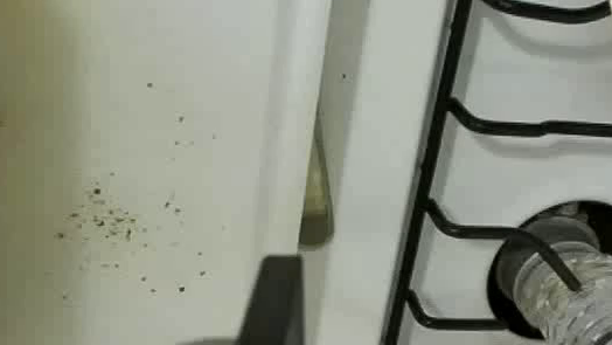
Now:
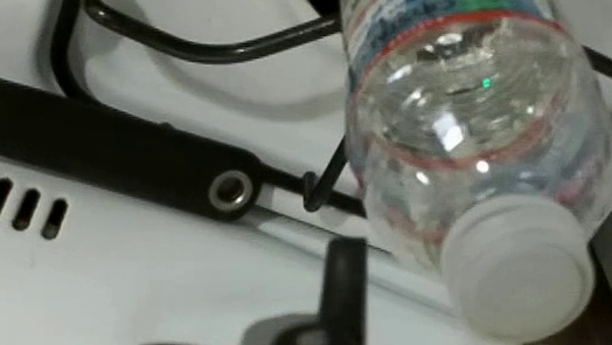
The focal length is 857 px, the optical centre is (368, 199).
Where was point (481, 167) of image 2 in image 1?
out of view
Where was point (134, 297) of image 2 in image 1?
out of view
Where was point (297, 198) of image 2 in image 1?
out of view
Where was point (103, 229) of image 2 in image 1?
out of view
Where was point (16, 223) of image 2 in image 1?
out of view
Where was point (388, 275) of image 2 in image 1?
out of view
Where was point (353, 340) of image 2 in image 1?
on the gripper
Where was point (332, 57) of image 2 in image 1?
out of view
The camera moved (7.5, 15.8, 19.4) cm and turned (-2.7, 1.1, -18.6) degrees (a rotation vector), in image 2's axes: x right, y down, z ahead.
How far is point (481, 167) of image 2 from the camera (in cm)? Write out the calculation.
Match in image 1: out of view, so can't triangulate
Depth ≈ 17.7 cm
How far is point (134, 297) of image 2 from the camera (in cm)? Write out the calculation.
Match in image 1: out of view, so can't triangulate
Depth ≈ 32.7 cm
